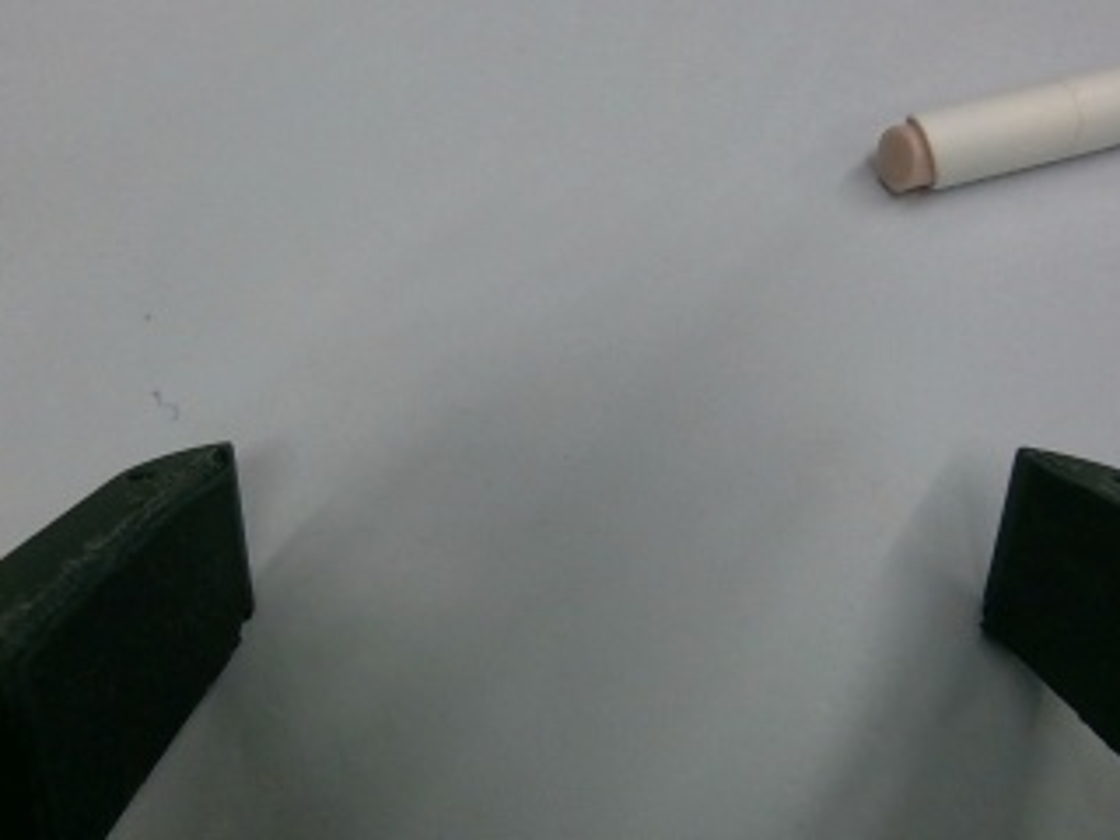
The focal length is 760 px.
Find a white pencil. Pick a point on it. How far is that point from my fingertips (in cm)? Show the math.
Where the fingertips would meet: at (618, 463), depth ~ 11.2 cm
White pencil: at (1009, 131), depth ~ 11.9 cm
Ahead = object depth - fingertip depth = 11.9 - 11.2 = 0.7 cm
Right of the fingertips ~ 6.3 cm
Down from the fingertips ~ -5.2 cm
Distance = sqrt(ahead**2 + right**2 + down**2) = sqrt(0.7**2 + 6.3**2 + (-5.2)**2) = 8.2 cm
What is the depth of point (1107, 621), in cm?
7.0
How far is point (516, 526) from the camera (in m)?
0.102
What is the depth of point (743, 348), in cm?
11.4
